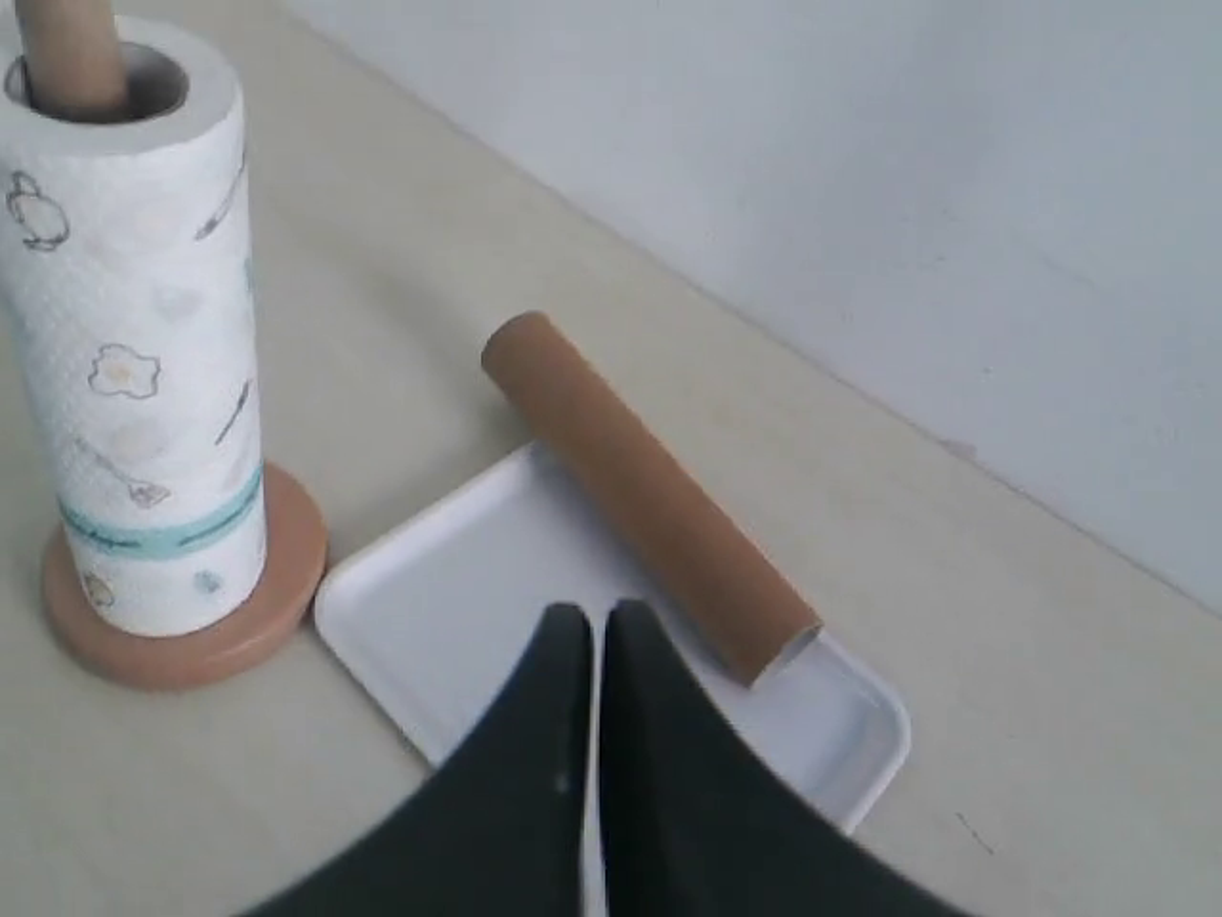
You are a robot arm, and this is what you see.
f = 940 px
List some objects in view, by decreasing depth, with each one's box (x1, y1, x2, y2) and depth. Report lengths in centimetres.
white tray: [315, 445, 911, 831], 48.1 cm
brown cardboard tube: [481, 311, 821, 684], 46.6 cm
paper towel roll: [0, 17, 265, 636], 28.7 cm
brown cardboard tube: [15, 0, 130, 122], 27.6 cm
brown paper towel holder: [15, 0, 327, 690], 27.6 cm

